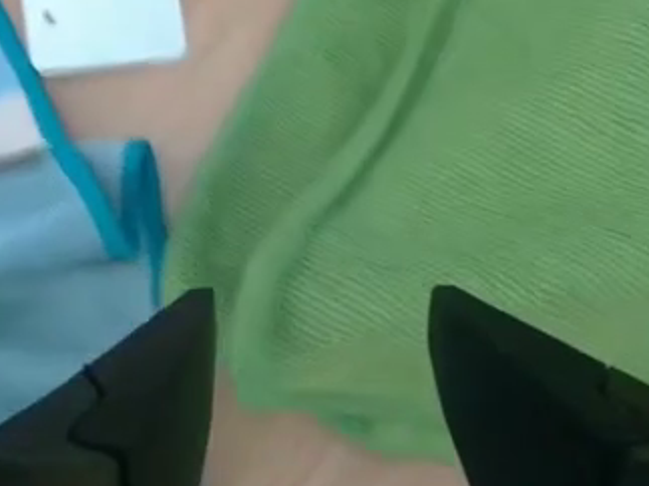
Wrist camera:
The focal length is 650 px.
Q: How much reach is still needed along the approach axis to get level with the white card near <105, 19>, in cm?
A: To be level with the white card near <105, 19>, the gripper must still advance 12.2 centimetres.
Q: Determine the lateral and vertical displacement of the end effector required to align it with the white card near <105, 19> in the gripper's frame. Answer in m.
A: The sideways and vertical offset from the gripper's axis to the white card near <105, 19> is 0.063 metres to the left and 0.041 metres up.
